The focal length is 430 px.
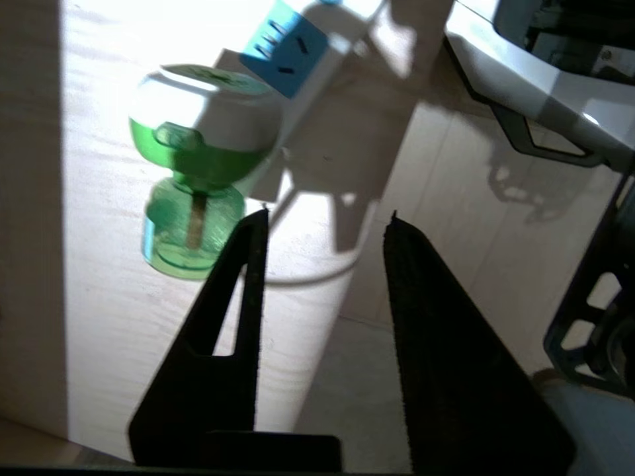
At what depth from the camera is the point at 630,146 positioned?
2.359 feet

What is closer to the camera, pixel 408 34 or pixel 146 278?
pixel 408 34

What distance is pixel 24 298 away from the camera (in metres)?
0.339

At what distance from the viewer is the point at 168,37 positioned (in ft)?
0.782

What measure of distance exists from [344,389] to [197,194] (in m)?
1.242

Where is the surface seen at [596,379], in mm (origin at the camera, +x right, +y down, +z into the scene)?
(292, 148, 460)

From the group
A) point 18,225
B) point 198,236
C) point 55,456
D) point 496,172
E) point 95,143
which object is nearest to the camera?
point 198,236

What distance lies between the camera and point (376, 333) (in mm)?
1226

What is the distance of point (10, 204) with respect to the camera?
302 mm

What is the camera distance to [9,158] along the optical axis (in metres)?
0.285

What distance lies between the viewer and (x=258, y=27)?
219 mm

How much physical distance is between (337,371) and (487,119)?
2.605 feet

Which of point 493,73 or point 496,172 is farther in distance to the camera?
point 496,172

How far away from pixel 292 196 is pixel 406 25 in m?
0.114

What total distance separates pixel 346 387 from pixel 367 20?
1.224m

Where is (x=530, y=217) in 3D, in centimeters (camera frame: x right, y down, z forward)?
(51.2, -4.9, 106.1)

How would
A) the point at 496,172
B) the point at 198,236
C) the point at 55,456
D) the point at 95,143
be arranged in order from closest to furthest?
the point at 198,236
the point at 95,143
the point at 55,456
the point at 496,172

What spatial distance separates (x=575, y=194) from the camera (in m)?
1.034

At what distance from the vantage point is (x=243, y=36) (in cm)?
23.4

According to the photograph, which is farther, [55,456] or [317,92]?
[55,456]

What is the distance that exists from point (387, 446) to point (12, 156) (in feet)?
4.691

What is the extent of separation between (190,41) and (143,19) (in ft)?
0.096

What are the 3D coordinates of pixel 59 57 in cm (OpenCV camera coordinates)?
(-15.7, -11.0, 25.1)
